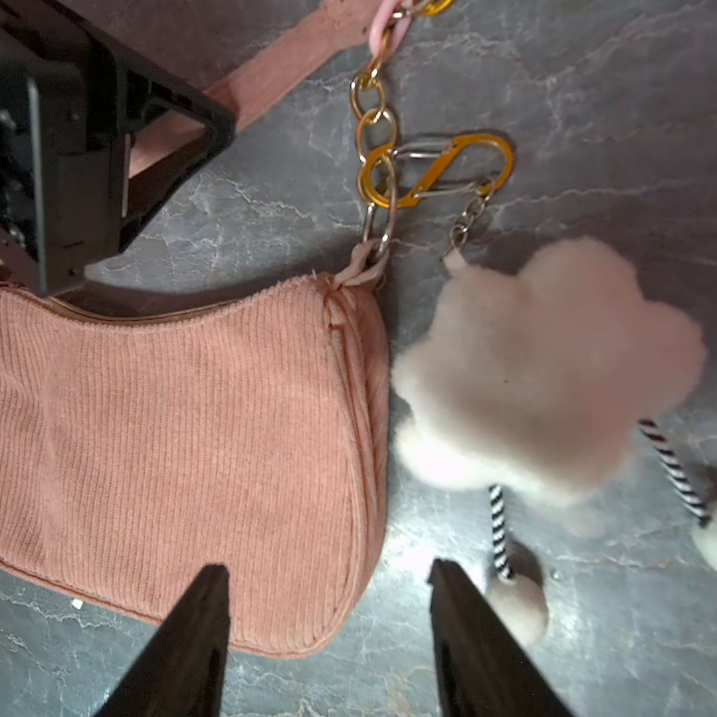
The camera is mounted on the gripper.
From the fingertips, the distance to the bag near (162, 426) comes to 133 millimetres.
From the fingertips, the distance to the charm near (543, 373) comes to 84 millimetres.
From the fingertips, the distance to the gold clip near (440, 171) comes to 141 millimetres.
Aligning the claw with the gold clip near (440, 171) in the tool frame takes 44 millimetres right and 64 millimetres up.
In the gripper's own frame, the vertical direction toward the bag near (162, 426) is down.
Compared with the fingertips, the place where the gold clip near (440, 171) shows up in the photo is higher.
